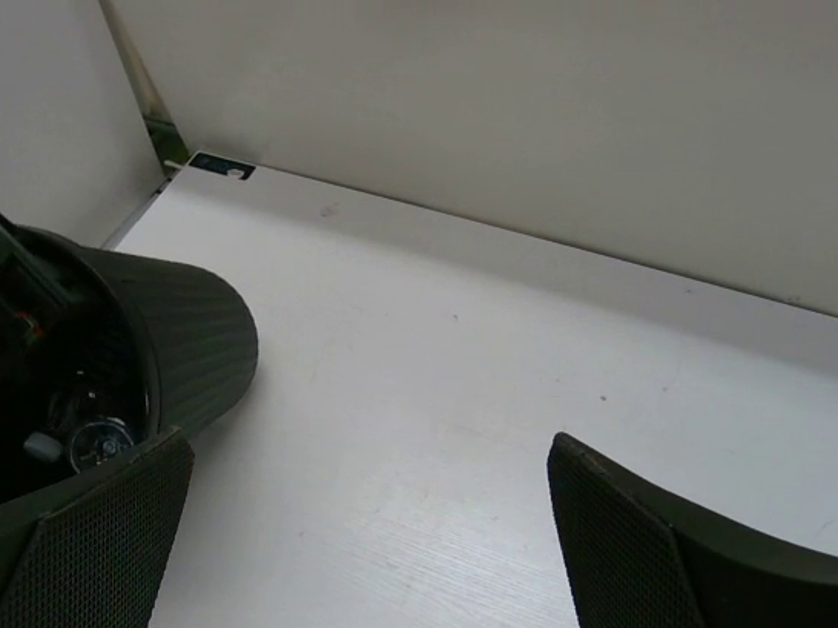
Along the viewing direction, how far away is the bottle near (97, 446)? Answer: 17.9 inches
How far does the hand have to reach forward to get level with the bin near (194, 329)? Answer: 10.6 inches
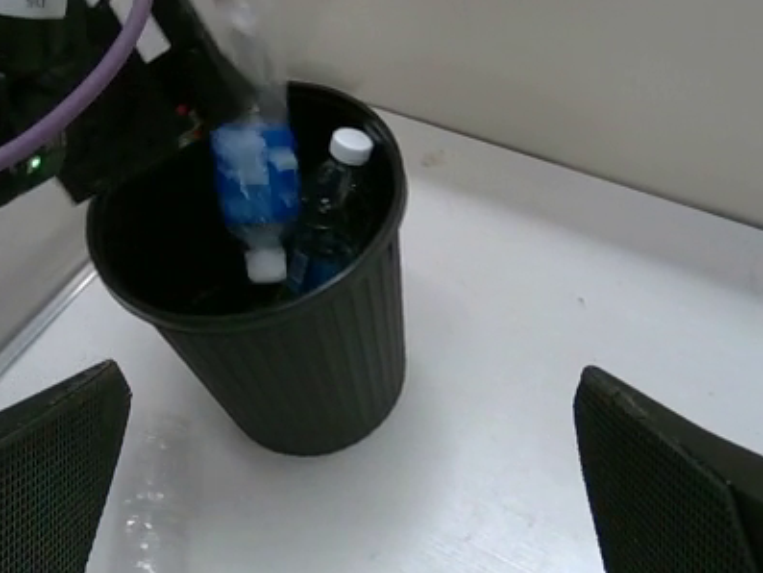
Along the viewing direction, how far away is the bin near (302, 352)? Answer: 21.1 inches
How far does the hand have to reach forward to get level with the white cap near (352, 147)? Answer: 14.3 inches
